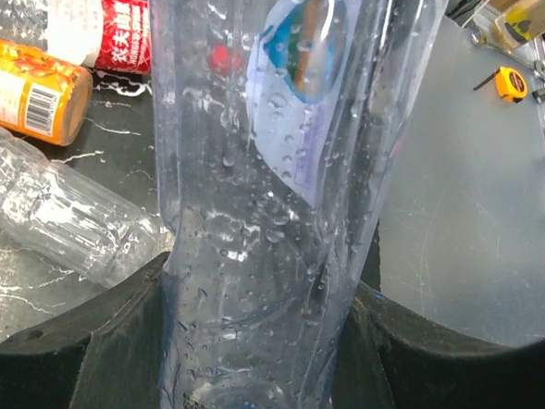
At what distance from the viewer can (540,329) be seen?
0.56m

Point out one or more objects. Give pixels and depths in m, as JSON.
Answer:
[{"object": "blue label", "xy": [293, 122], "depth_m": 0.077}]

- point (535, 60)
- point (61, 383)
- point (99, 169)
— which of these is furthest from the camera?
point (535, 60)

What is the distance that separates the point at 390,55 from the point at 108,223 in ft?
0.98

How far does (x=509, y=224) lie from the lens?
1.978 ft

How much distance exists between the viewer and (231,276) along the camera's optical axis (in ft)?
0.30

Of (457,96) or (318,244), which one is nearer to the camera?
(318,244)

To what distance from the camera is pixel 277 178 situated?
3.24 inches

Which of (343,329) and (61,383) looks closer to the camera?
(61,383)

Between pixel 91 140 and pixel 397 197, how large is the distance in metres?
0.35

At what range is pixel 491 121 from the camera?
0.67 metres

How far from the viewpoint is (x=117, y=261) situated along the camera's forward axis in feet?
1.04

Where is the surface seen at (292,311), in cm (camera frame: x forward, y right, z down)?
(9.7, 0.5, 2.6)

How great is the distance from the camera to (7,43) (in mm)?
278

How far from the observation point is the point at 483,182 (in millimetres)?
605

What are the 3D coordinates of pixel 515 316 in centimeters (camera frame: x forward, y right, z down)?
(54.1, 32.3, 15.0)

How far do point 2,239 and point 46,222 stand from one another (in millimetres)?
32

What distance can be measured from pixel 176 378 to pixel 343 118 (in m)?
0.09
